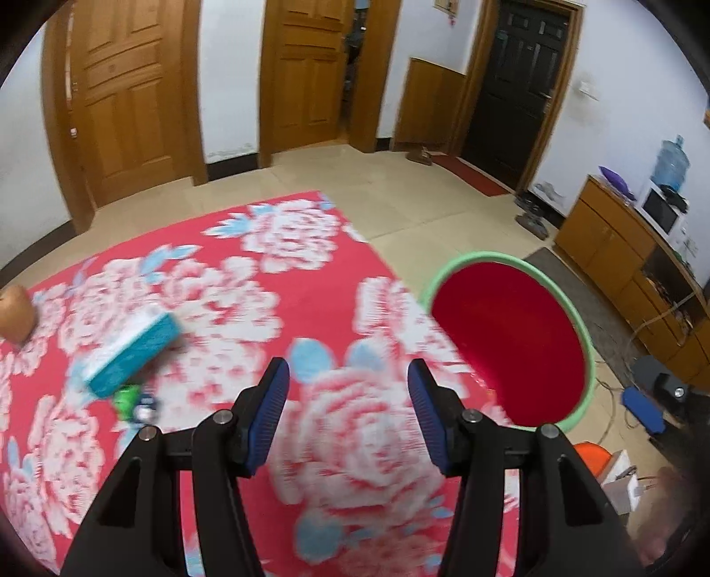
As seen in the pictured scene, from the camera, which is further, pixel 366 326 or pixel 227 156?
pixel 227 156

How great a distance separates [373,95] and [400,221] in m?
1.19

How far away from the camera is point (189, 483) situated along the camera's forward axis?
120mm

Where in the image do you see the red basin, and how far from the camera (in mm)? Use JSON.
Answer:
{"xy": [510, 337], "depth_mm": 391}

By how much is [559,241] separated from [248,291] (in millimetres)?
1877

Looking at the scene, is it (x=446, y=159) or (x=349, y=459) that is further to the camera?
(x=446, y=159)

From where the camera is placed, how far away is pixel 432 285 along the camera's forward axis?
11.73 inches

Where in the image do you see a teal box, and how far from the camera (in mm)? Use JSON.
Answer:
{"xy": [133, 351], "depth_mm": 141}

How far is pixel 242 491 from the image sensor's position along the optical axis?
126 millimetres

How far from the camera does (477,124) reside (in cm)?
210.3

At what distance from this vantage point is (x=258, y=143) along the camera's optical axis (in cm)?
150.4

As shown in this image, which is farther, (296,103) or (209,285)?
(296,103)

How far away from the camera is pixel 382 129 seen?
6.405 feet

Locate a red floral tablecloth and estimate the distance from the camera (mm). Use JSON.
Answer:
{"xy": [311, 284], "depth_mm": 248}

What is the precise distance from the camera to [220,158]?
141.8 centimetres

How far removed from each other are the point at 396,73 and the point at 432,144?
2.895 feet

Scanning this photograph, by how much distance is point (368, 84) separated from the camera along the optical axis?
1.64m

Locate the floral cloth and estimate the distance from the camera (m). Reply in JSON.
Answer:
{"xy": [311, 311], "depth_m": 0.227}

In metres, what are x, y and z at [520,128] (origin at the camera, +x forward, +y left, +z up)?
(1.740, -1.498, 1.468)

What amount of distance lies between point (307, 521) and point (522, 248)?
1.71 metres

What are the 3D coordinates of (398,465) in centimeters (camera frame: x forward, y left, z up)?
(15.1, -3.1, -11.2)
